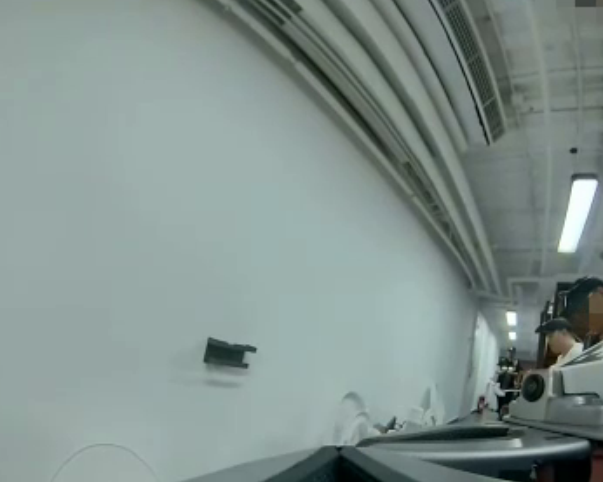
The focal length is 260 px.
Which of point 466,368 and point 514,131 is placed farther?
point 466,368

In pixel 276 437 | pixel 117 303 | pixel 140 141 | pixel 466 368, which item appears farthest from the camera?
pixel 466 368

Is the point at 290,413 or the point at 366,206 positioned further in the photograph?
the point at 366,206

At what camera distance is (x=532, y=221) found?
2317mm

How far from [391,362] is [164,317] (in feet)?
5.397

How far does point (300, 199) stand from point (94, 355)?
1102mm

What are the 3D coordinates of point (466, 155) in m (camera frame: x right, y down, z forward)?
(1.361, -0.803, 2.066)

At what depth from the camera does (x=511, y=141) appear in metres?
1.731

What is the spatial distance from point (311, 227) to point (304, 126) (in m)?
0.571

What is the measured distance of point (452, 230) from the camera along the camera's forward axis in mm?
2607

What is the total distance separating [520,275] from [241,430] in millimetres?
4126

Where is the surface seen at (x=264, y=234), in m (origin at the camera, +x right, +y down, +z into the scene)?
(-0.166, -0.033, 1.205)

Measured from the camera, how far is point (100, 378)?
65.9 centimetres

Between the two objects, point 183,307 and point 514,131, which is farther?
point 514,131

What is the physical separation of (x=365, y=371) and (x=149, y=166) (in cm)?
160.9

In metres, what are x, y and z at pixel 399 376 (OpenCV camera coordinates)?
(0.808, 1.090, 1.858)

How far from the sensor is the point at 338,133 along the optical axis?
171.2cm

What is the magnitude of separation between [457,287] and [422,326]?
1362mm

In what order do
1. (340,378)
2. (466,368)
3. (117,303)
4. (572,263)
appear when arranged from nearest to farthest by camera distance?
(117,303) < (340,378) < (572,263) < (466,368)

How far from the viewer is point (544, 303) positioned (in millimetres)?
3161

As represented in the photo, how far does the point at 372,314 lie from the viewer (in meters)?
1.691

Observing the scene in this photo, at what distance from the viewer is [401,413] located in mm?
1829

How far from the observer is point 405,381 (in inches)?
75.36
